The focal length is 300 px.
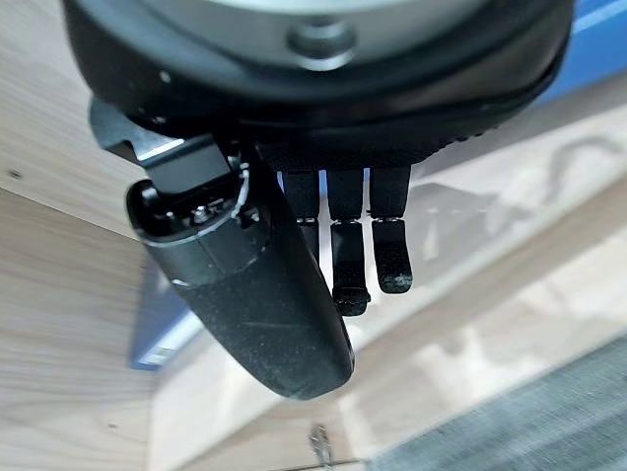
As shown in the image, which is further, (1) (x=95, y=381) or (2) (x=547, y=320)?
(2) (x=547, y=320)

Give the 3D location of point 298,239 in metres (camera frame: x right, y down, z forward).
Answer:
(-0.003, 0.001, 0.067)

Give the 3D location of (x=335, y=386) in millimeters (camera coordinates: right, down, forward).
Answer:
(7, 46, 89)

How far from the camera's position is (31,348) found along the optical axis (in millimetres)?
282

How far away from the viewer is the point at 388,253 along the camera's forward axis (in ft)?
0.460

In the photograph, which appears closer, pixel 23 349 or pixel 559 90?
pixel 559 90

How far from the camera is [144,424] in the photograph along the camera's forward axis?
1.018 ft

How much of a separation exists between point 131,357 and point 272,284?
0.372 metres

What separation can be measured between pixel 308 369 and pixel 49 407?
1.083ft

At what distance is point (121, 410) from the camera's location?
1.001ft

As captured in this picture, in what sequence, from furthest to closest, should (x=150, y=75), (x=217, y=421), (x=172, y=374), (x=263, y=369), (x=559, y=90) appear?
(x=172, y=374), (x=217, y=421), (x=559, y=90), (x=263, y=369), (x=150, y=75)

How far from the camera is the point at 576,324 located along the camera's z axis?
1.217 ft

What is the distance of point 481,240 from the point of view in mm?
172

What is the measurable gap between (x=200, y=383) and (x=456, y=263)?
26.3 centimetres

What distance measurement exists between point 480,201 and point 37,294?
0.425 m

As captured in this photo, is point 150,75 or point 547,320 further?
point 547,320

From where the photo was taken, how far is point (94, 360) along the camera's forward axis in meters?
0.315

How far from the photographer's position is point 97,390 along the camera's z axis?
30.1cm

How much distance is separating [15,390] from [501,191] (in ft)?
1.384

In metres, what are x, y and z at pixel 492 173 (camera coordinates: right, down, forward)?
(0.110, -0.038, 0.184)

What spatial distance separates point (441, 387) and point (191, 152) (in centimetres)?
51.7

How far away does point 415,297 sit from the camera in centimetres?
18.4

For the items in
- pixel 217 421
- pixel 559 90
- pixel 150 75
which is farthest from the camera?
pixel 217 421
